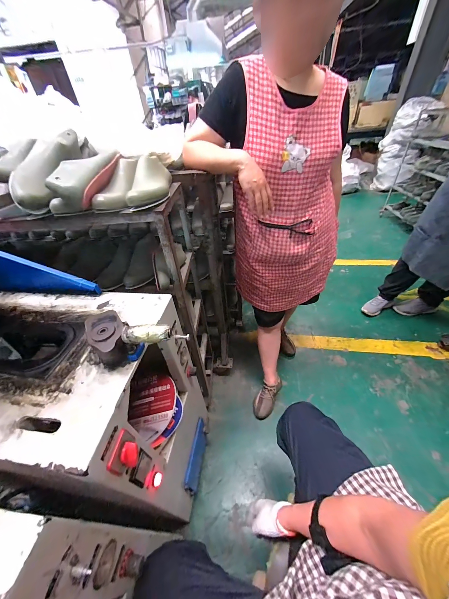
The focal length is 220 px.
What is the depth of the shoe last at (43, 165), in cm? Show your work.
Edges: (71, 129), (19, 207)
Real size ~ 23.3 cm
Size in the image = sqrt((71 - 19)**2 + (207 - 129)**2) = 94 px
Depth = focal length * real size / size in the image = 220 * 23.3 / 94 = 54.5 cm
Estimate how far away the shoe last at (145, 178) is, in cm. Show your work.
Edges: (148, 154), (148, 207)
Real size ~ 14.1 cm
Size in the image = 207 - 154 = 53 px
Depth = focal length * real size / size in the image = 220 * 14.1 / 53 = 58.5 cm
